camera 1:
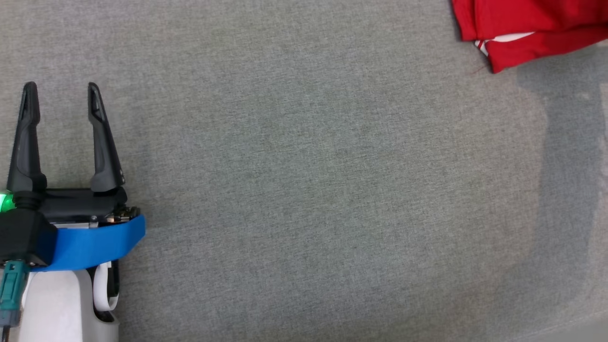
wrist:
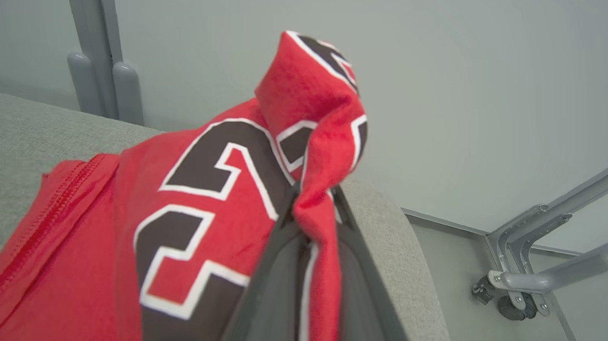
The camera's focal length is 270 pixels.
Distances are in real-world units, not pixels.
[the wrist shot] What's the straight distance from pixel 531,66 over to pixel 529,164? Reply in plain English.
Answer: approx 10.6 inches
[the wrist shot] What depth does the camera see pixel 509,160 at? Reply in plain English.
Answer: Close to 23.0 inches.
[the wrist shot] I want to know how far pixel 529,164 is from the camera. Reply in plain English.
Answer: Pixel 529,164 sits about 23.1 inches away.
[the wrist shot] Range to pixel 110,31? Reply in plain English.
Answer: Estimated at 16.1 inches.
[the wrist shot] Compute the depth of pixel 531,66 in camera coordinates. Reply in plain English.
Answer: Maybe 16.7 inches.
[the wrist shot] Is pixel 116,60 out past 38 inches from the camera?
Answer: no
